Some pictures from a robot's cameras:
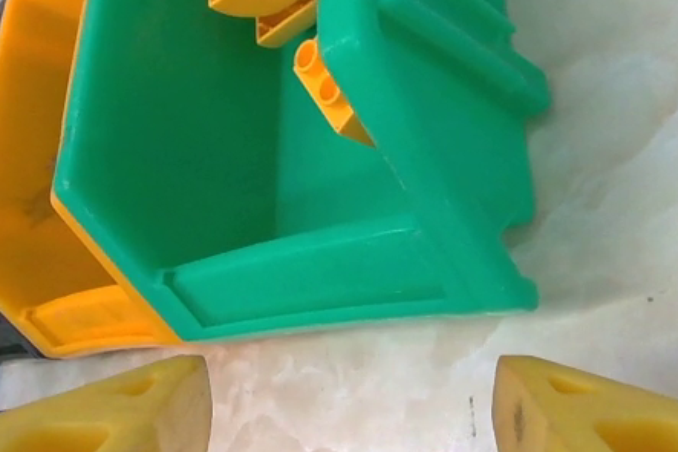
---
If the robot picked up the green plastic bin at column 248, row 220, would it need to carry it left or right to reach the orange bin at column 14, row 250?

Left.

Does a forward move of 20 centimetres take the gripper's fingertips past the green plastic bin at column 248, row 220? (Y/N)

Y.

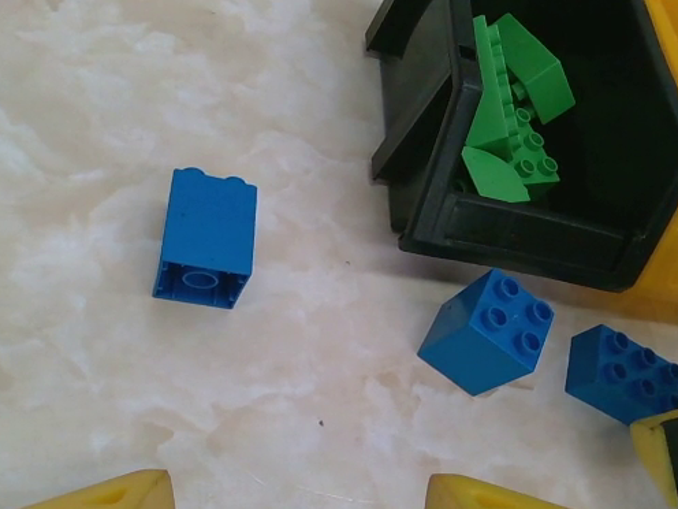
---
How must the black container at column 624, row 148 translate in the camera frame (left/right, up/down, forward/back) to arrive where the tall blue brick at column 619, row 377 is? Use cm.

1.2 centimetres to the left, 10.7 centimetres down and 1.6 centimetres back.

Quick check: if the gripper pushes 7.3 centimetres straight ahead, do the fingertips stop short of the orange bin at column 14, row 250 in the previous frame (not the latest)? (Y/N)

Y.

